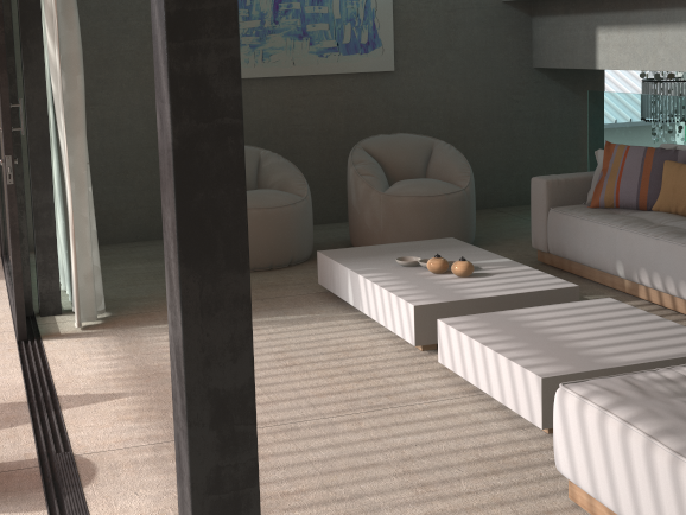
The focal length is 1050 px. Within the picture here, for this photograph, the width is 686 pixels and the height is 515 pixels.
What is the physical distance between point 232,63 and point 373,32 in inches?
274

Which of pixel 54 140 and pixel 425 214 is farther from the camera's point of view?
pixel 425 214

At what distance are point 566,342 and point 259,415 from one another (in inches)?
51.1

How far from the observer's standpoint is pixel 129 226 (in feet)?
26.6

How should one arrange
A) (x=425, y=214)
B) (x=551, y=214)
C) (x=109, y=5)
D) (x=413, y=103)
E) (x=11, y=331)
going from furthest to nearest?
1. (x=413, y=103)
2. (x=109, y=5)
3. (x=425, y=214)
4. (x=551, y=214)
5. (x=11, y=331)

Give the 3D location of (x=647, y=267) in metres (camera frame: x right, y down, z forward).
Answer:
(1.66, 0.05, 5.82)

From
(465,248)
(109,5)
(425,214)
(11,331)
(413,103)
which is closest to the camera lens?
(11,331)

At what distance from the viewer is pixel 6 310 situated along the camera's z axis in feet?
20.5

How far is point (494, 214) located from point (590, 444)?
5.71 metres

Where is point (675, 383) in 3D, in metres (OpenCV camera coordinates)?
(1.05, 0.39, 3.41)

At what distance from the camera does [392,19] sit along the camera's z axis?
8497 mm

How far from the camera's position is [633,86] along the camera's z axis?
9576 mm

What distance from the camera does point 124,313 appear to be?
601cm

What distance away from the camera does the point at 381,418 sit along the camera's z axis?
4302 millimetres

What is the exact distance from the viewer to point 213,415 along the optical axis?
178 cm

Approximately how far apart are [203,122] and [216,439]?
0.54 metres

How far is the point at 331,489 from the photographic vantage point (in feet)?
12.0

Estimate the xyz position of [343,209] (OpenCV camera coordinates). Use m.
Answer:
(0.00, -0.40, 8.69)

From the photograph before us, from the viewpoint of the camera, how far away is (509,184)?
9.18 meters

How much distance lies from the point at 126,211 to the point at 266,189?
1.43 metres

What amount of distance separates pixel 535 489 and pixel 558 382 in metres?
0.51

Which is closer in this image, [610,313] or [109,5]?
[610,313]

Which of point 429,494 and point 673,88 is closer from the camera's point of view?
point 429,494
